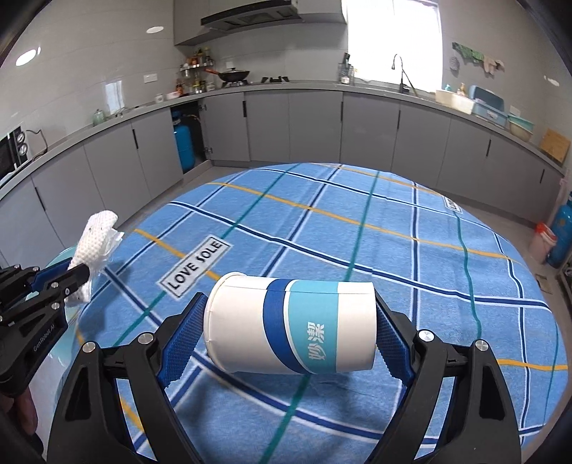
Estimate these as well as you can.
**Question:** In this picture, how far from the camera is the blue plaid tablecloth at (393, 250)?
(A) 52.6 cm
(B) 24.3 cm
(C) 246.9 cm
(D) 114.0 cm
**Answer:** B

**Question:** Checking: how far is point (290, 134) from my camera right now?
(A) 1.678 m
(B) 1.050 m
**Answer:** A

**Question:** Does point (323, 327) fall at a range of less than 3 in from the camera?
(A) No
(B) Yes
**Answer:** A

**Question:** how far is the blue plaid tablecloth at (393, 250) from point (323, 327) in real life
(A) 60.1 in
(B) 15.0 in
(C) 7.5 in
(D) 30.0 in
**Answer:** C

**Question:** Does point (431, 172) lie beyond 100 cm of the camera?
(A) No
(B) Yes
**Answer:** B

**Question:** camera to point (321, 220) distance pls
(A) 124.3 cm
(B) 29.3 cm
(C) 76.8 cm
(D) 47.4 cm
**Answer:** B

